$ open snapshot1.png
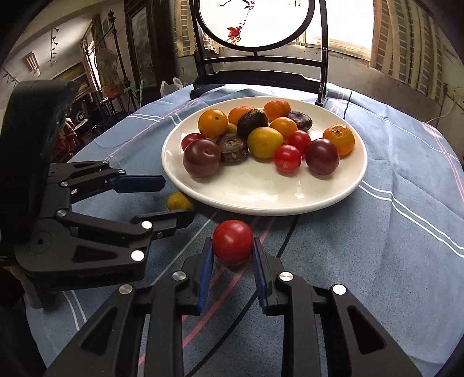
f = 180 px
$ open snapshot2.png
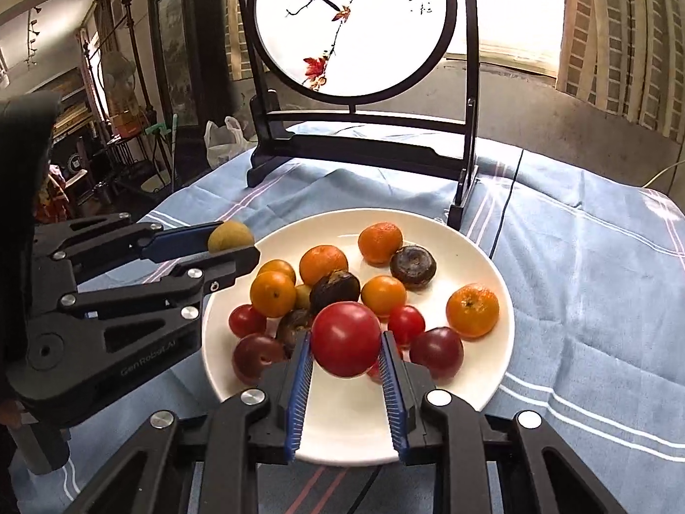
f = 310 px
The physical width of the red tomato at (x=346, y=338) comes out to 27 mm.
